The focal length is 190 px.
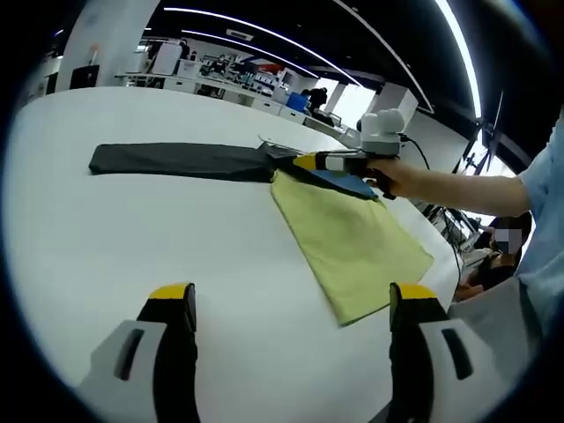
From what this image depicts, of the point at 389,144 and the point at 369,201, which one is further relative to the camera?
the point at 369,201

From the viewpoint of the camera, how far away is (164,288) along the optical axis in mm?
82

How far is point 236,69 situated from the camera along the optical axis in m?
3.81

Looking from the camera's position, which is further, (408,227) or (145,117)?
(408,227)

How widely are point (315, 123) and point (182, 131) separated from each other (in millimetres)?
2582

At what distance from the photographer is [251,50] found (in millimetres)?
4408

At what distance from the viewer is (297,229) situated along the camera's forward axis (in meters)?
0.23

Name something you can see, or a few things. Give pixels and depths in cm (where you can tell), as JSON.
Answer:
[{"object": "dark grey garment", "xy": [176, 160], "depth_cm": 23.7}, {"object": "white table", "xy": [132, 248]}, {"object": "yellow-green template", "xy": [352, 243], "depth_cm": 26.0}]

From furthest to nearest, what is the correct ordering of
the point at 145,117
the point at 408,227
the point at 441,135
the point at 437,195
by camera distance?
the point at 441,135 > the point at 408,227 > the point at 145,117 > the point at 437,195

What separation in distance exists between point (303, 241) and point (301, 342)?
0.12 m

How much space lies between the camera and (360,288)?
192mm

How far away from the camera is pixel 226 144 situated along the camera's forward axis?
13.92 inches

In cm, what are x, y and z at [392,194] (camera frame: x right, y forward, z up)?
(16.8, 27.4, 2.2)

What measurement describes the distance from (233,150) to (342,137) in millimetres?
2751

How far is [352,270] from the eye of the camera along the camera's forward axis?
21.2 cm

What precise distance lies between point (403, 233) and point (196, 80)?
7.547 feet

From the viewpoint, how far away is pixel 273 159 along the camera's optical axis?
356 mm

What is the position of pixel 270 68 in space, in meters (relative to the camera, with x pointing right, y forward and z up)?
(-0.707, 5.070, 4.800)
